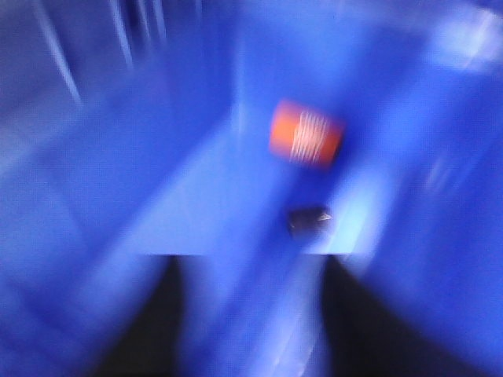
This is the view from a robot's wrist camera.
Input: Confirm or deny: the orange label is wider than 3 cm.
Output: yes
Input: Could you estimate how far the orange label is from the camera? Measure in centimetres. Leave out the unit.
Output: 42.1
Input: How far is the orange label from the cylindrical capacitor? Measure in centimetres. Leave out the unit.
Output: 9.9
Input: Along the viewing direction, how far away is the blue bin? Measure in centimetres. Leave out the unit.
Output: 33.5
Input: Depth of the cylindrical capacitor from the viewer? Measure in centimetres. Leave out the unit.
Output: 37.8
